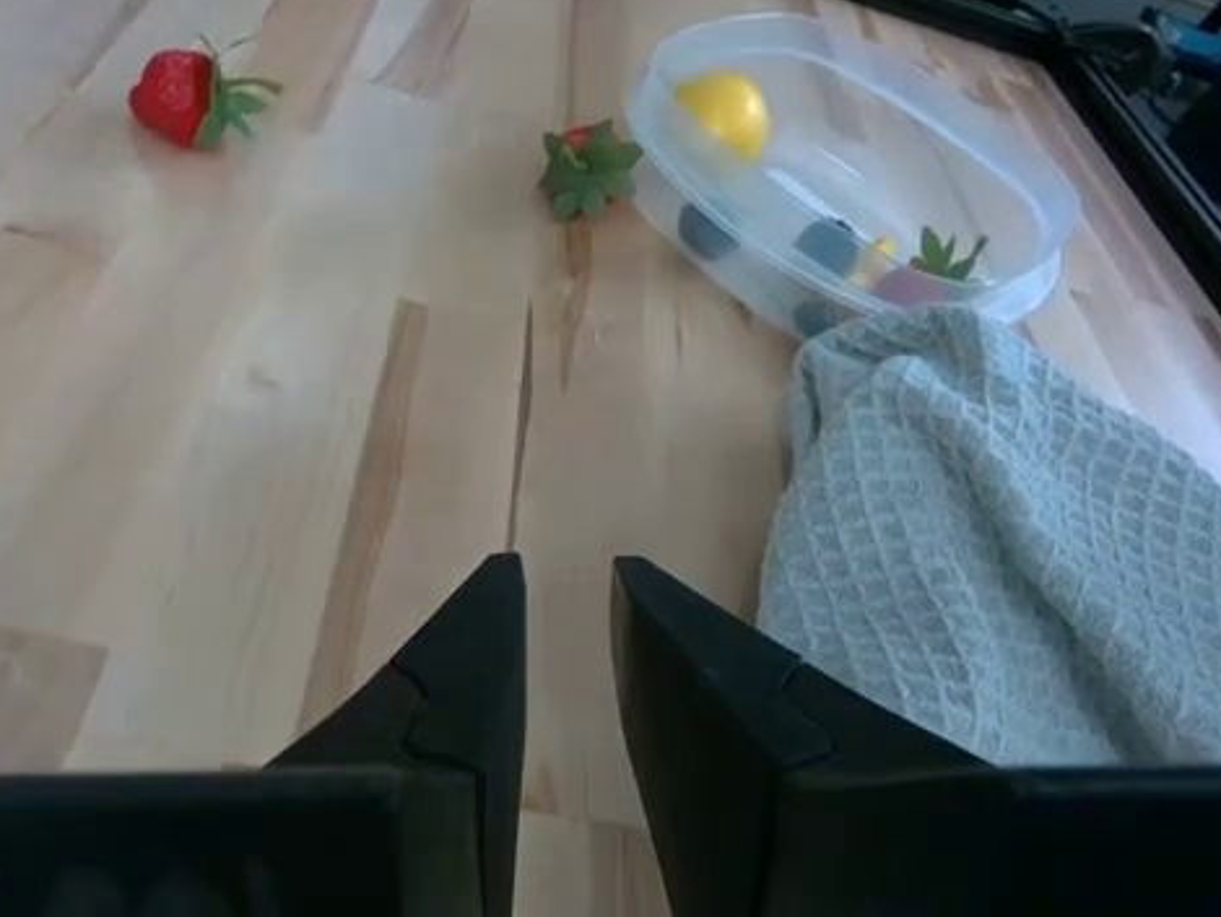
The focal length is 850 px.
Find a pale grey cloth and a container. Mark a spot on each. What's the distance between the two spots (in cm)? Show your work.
Pale grey cloth: at (1017, 577), depth ~ 19.6 cm
Container: at (889, 162), depth ~ 40.4 cm
Difference across the image ~ 17.8 cm
Depth difference = 40.4 - 19.6 = 20.8 cm
Total distance = sqrt(difference across the image**2 + depth difference**2) = sqrt(17.8**2 + 20.8**2) = 27.4 cm
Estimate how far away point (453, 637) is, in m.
0.080
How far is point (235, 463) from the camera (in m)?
0.223
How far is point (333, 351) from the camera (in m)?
0.256
